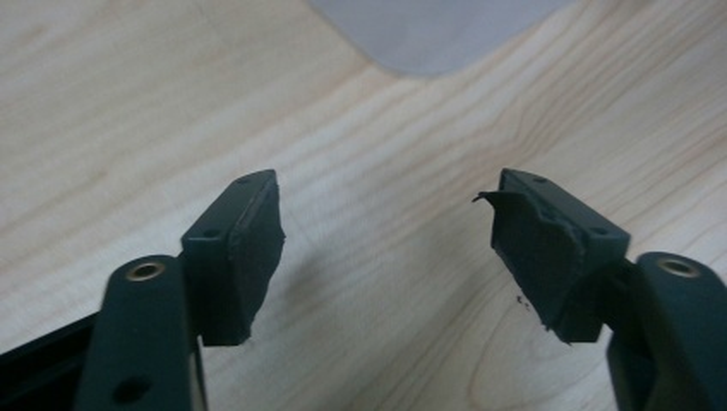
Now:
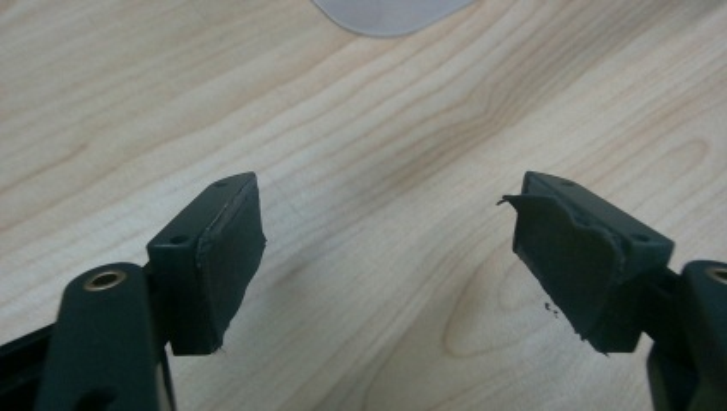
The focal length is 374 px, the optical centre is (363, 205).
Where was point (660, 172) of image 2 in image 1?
[717, 204]
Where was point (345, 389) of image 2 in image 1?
out of view
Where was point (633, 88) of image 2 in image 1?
[682, 108]
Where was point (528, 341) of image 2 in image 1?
[565, 396]
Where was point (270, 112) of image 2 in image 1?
[288, 137]
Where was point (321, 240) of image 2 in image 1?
[339, 276]
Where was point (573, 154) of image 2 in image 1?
[614, 184]
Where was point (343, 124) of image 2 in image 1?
[364, 150]
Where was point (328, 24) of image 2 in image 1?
[349, 44]
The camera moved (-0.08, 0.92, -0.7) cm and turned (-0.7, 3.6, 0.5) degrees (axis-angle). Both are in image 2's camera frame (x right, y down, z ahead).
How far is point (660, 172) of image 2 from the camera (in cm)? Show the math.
Match in image 1: (717, 204)
Lens distortion: small
Corrected for the turn = (717, 204) rotated by (0.7, -3.6, -0.5) degrees = (675, 197)
Disparity in y = 197 - 172 = 25 px
Pixels from centre = 197 - 205 = -8 px
Depth = (focal length × move down - pixels from centre × move ahead) / disparity = (374 × 0.92 - (-8) × (-0.7)) / 25 = (344.08 - 5.6) / 25 = 338.48 / 25 = 13.5 cm
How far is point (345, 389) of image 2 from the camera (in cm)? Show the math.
Match in image 1: out of view, so can't triangulate
Depth by eye ≈ 10.4 cm
